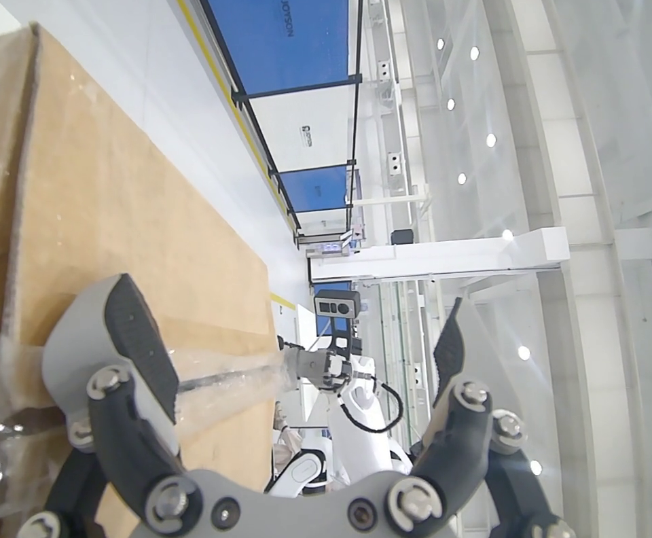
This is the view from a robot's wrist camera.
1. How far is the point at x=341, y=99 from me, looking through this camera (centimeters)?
around 292.9 cm
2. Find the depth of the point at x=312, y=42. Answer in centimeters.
around 236.5 cm
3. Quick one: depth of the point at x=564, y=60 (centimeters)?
around 469.7 cm
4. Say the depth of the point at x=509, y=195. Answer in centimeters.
around 532.8 cm
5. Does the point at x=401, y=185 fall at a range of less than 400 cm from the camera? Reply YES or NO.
NO
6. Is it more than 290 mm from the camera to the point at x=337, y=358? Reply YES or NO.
YES
